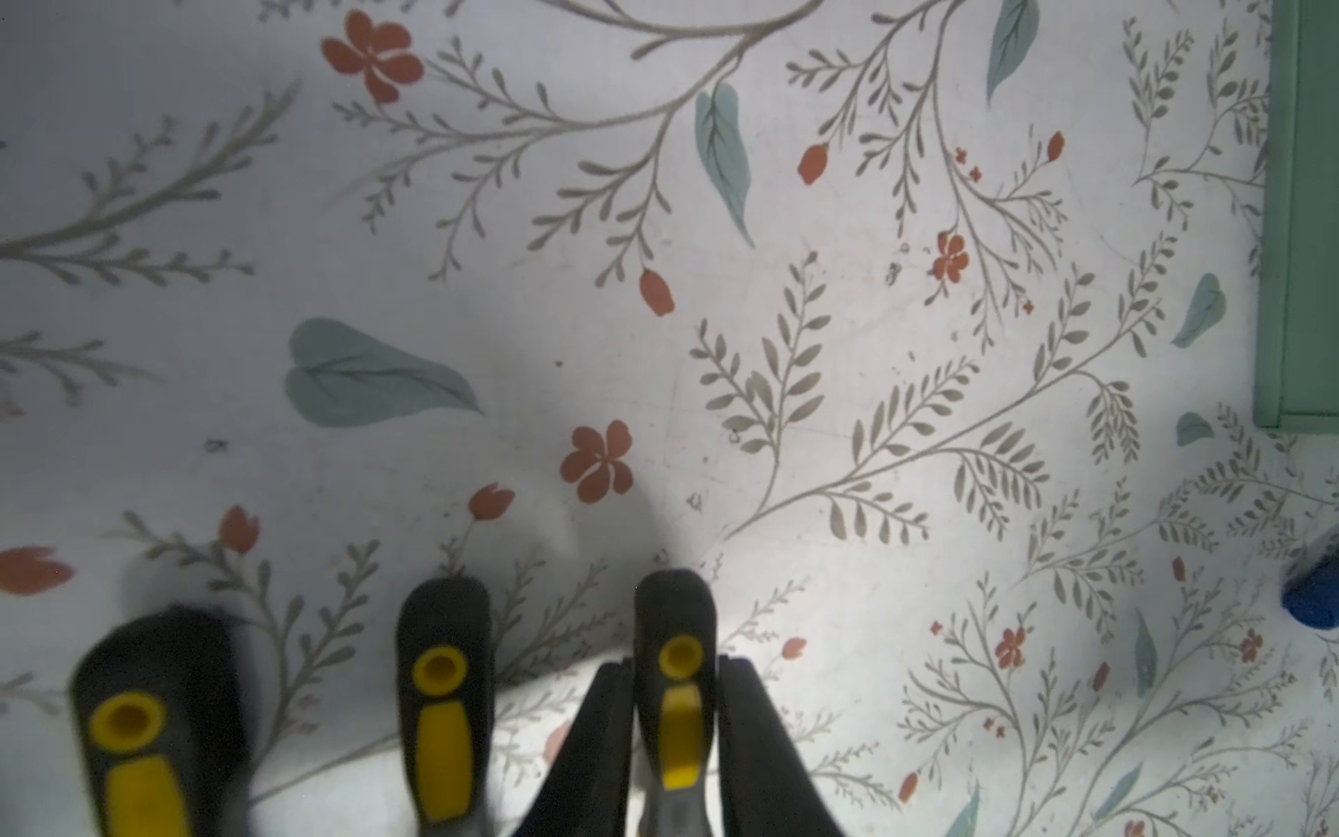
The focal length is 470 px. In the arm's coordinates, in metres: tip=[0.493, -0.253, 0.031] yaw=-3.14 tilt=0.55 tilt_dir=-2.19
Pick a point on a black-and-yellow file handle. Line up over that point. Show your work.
Black-and-yellow file handle: at (443, 632)
Going straight down, the gripper lands at: (669, 683)
Error right in the image ≈ -0.041 m
Error up in the image ≈ 0.017 m
Image right, in the arm's axes = (cos(yaw), sin(yaw)) = (cos(-3.14), sin(-3.14)) = (-1.000, -0.002)
Image up, in the arm's axes = (-sin(yaw), cos(yaw)) = (0.002, -1.000)
Move = error right × image right + error up × image up = -0.041 × (-1.000, -0.002) + 0.017 × (0.002, -1.000) = (0.041, -0.017) m
Target = tip + move = (0.493, -0.253) + (0.041, -0.017) = (0.534, -0.270) m
Length of the move = √(0.041² + (-0.017)²) = 0.044 m
Lined up before the move (within 0.02 m)? 0.044 ≥ 0.02, so no
